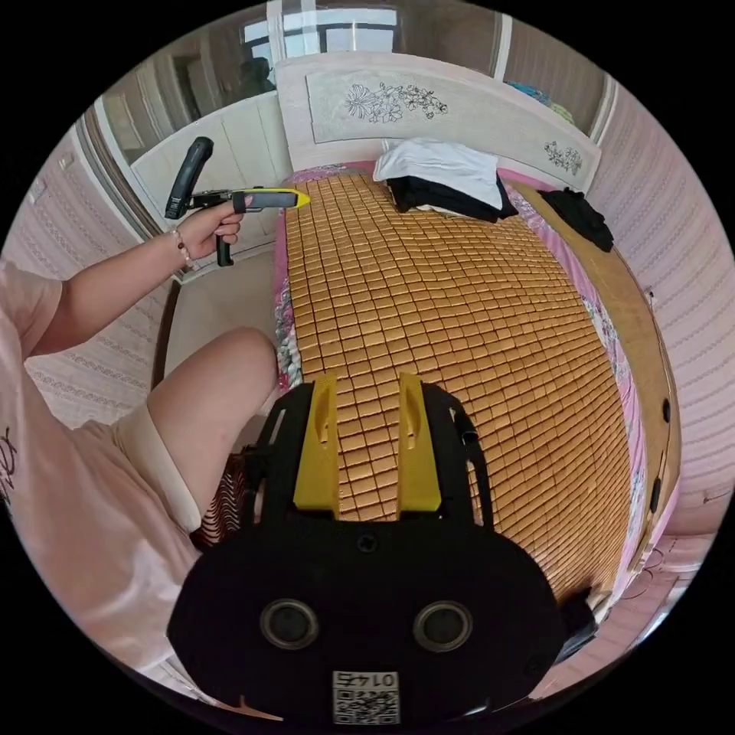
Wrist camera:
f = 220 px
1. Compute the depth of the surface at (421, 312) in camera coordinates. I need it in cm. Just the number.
40.0
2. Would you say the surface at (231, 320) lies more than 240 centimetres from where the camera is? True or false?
False.
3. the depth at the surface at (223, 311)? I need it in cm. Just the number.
102.6
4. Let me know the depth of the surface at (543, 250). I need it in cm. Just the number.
49.6
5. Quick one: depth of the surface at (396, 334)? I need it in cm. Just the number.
38.7
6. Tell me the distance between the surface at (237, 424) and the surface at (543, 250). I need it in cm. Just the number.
95.6
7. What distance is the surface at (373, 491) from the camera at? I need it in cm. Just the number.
31.3
